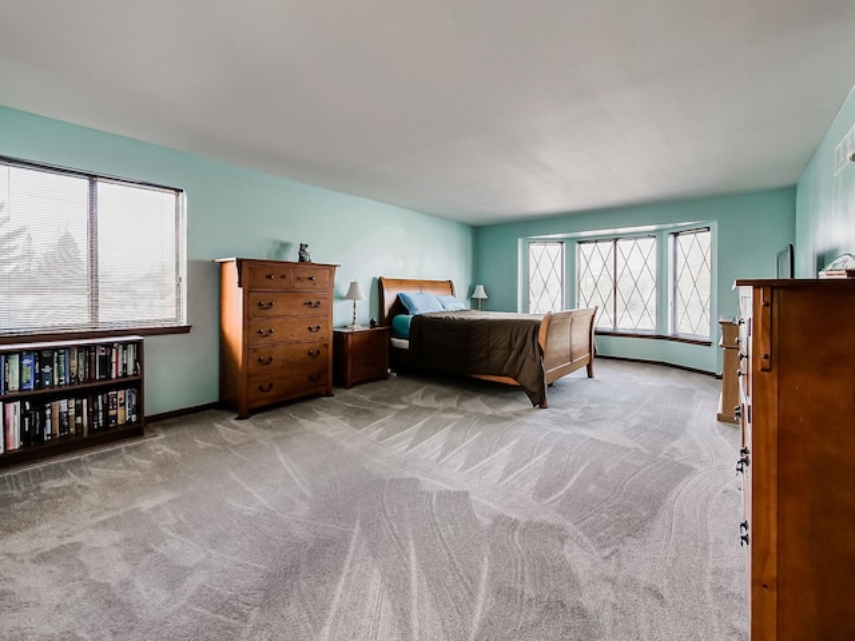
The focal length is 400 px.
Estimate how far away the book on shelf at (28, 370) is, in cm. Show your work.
Edge pixels: (27, 351), (27, 390)
Real size ≈ 25.6 cm
Size in the image = 390 − 351 = 39 px
Distance = focal length × real size ÷ size in the image = 400 × 25.6 ÷ 39 = 262.6 cm
